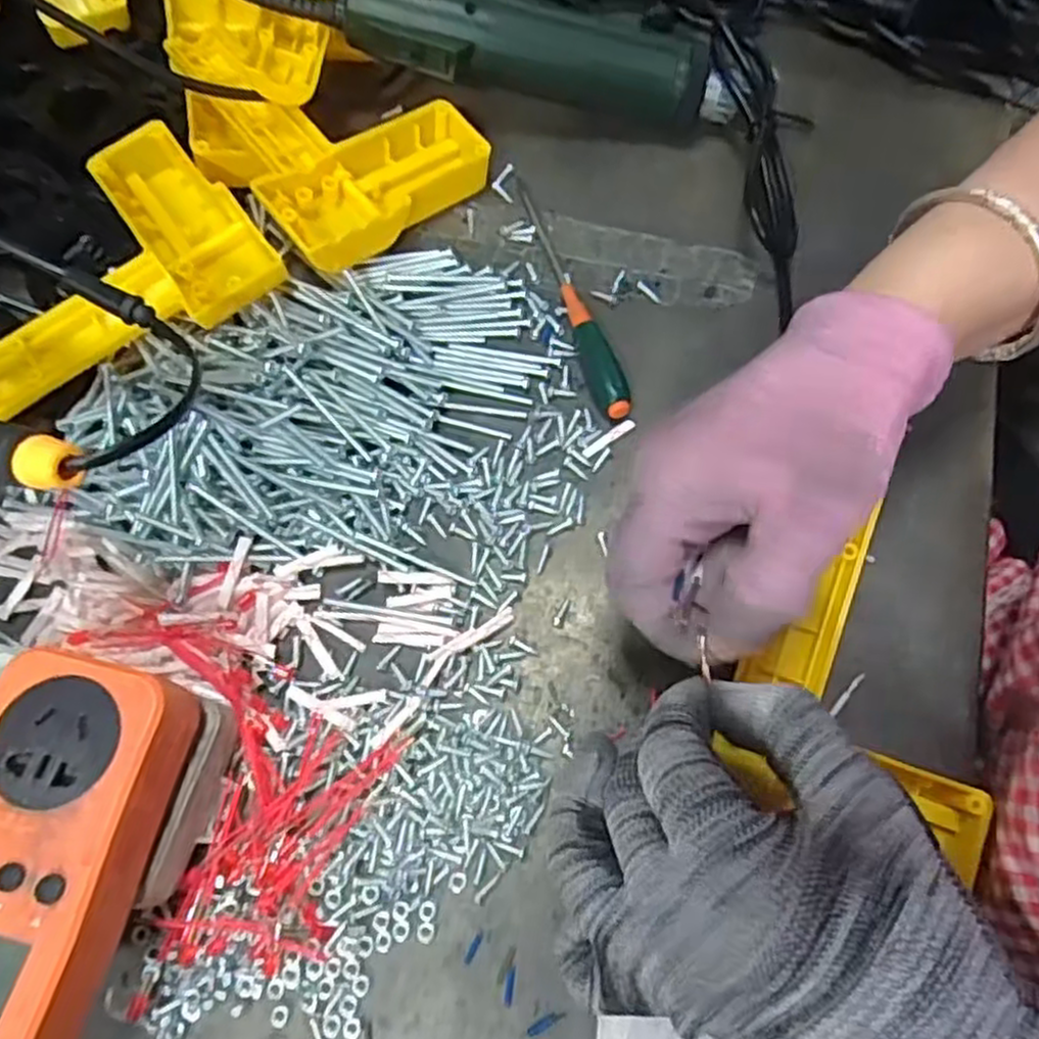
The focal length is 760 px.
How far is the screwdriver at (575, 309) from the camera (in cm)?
37.8
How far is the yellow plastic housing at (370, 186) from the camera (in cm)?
38.7
